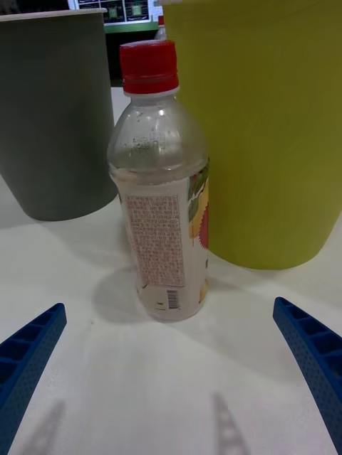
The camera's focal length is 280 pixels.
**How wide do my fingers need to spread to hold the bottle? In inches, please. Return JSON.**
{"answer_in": 2.3}

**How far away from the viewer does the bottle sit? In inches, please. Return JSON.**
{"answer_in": 6.5}

